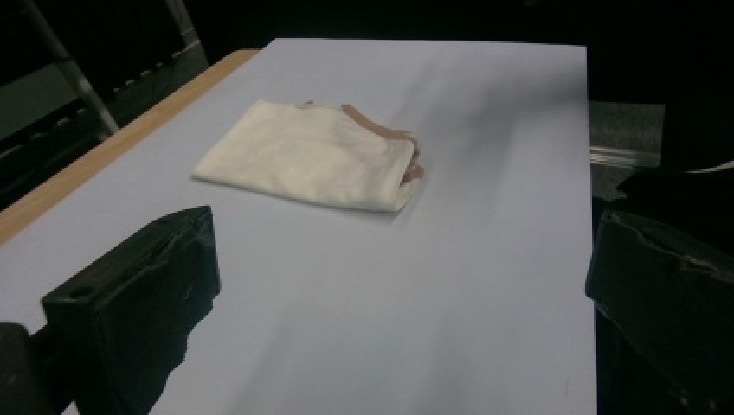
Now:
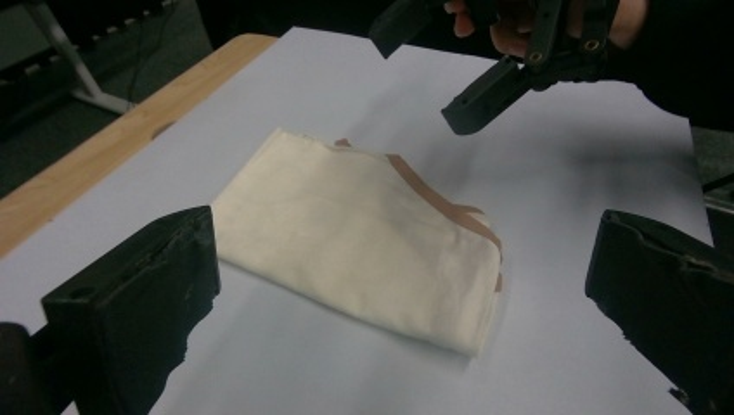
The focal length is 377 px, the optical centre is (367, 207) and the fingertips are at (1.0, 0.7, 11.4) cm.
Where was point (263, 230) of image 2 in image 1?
[248, 161]
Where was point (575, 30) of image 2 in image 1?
out of view
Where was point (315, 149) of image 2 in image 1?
[288, 109]
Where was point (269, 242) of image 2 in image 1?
[251, 167]
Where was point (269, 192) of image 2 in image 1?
[252, 139]
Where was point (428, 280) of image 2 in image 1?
[365, 173]
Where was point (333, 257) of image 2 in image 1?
[298, 170]
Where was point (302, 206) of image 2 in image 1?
[276, 144]
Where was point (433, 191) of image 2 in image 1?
[375, 123]
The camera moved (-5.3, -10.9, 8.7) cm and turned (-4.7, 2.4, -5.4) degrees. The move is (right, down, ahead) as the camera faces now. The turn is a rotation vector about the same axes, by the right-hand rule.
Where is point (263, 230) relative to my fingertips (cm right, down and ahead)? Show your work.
Same point in image 1: (248, 161)
Lens distortion: small
Corrected for the turn = (248, 161) rotated by (4.7, -2.4, 5.4) degrees = (235, 116)
Disparity in y = 116 - 230 = -114 px
Pixels from centre = 116 - 207 = -91 px
Depth = (focal length * move down - pixels from centre * move ahead) / disparity = (377 * (-10.9) - (-91) * 8.7) / (-114) = (-4109.3 - (-791.7)) / (-114) = -3317.6 / (-114) = 29.1 cm
Right of the camera = (x - centre x) * depth / focal length = (263 - 367) * 29.1 / 377 = -8.0 cm
Down from the camera = (y - centre y) * depth / focal length = (230 - 207) * 29.1 / 377 = 1.8 cm
From the fingertips = (right, down, depth) - fingertips = (-8.0, 1.8, 29.1) - (1.0, 0.7, 11.4) = (-9.0, 1.1, 17.7) cm
Between the fingers? no
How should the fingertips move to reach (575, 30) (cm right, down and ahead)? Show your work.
Same point in image 1: out of view, so can't triangulate
Estimated depth ~ 17.8 cm
Right of the camera ~ 9.9 cm
Down from the camera ~ -8.5 cm
From the fingertips = (right, down, depth) - fingertips = (9.9, -8.5, 17.8) - (1.0, 0.7, 11.4) = (8.9, -9.2, 6.4) cm
Between the fingers? no
